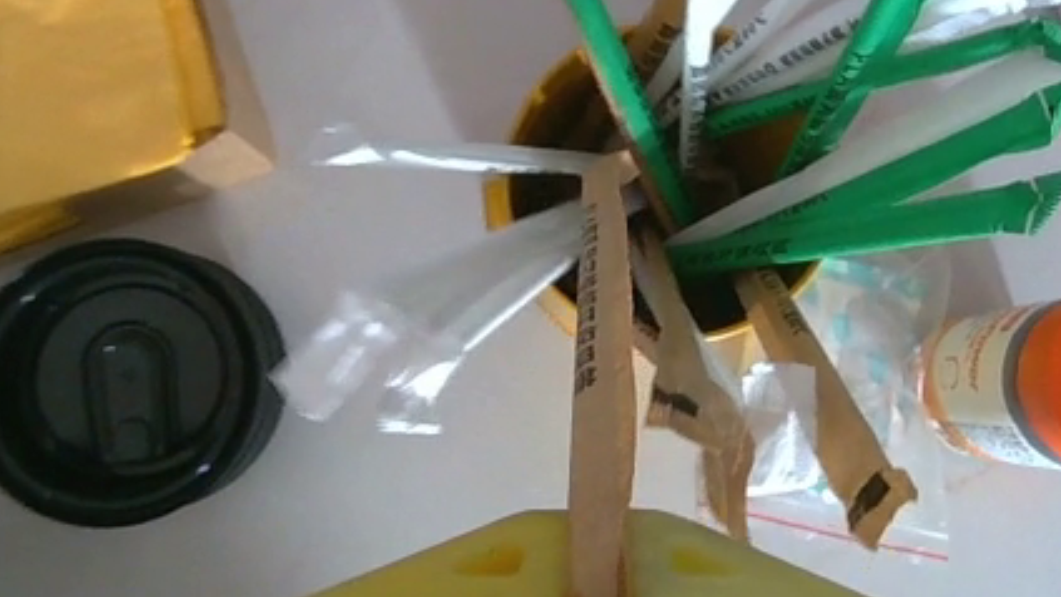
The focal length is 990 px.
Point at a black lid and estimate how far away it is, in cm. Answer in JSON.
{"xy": [121, 395], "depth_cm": 32.1}
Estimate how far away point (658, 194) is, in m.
0.31
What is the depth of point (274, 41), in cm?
39.5
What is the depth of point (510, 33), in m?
0.40
